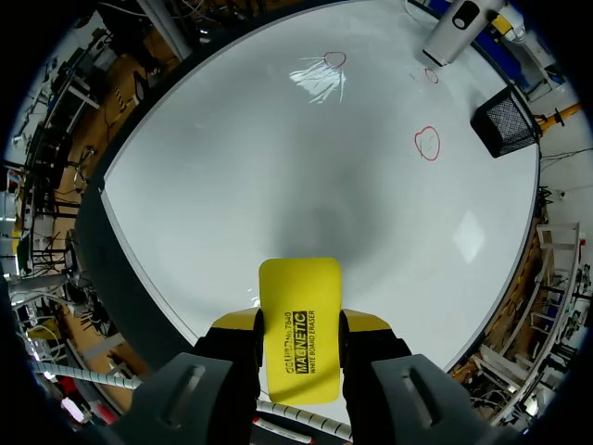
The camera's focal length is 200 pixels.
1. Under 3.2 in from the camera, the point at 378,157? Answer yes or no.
No.
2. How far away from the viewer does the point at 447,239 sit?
Roughly 174 mm from the viewpoint.
